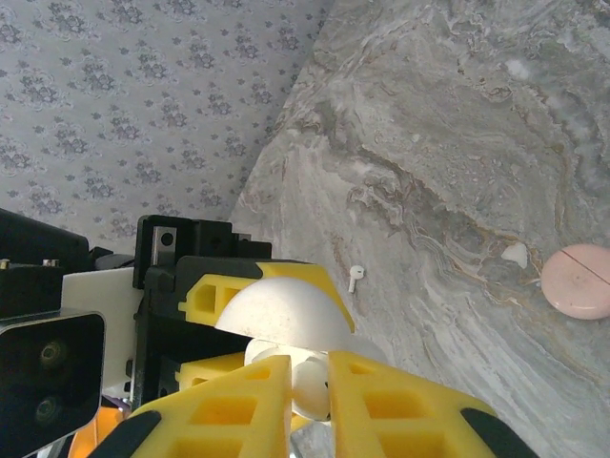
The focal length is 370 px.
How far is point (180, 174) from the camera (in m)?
0.72
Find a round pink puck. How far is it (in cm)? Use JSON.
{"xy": [575, 279], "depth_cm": 24.1}
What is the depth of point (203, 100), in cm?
69.0
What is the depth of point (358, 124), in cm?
50.9
